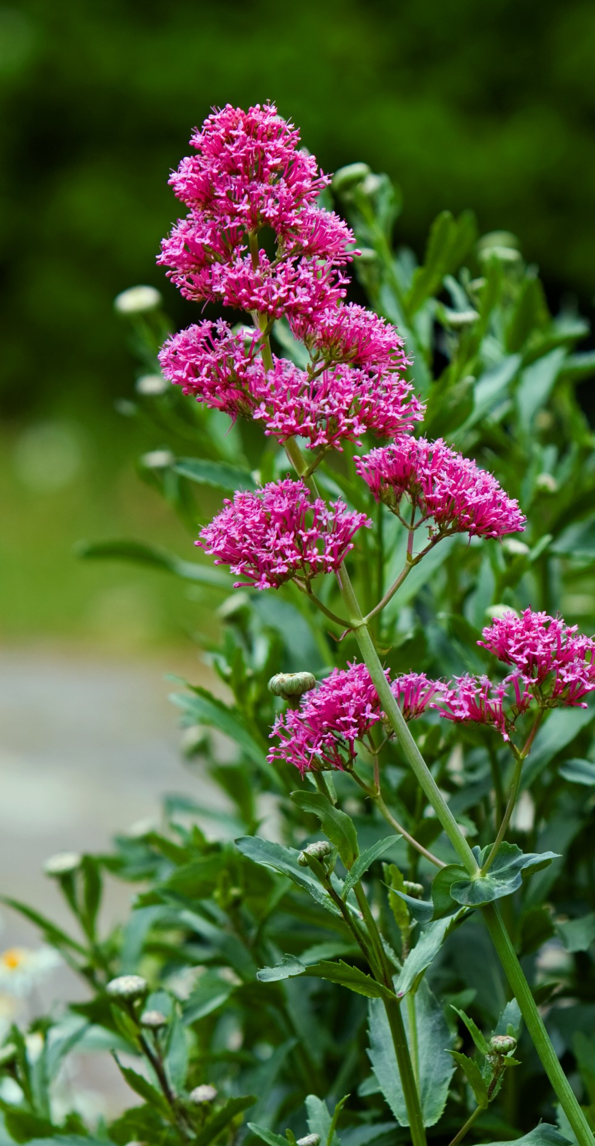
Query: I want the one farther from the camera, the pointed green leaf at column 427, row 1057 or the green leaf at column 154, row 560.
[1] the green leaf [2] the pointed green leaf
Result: [1] the green leaf
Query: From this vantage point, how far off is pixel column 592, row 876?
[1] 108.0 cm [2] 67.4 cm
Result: [2] 67.4 cm
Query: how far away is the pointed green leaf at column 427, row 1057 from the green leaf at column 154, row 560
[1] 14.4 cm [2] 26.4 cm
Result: [2] 26.4 cm
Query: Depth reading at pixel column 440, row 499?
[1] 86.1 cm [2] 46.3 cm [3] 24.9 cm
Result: [2] 46.3 cm
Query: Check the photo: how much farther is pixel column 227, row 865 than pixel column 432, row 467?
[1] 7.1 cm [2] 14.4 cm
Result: [2] 14.4 cm
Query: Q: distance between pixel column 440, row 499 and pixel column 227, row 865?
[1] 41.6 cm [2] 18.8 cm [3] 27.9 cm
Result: [2] 18.8 cm
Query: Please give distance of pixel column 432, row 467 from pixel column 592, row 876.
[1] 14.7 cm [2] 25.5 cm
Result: [2] 25.5 cm
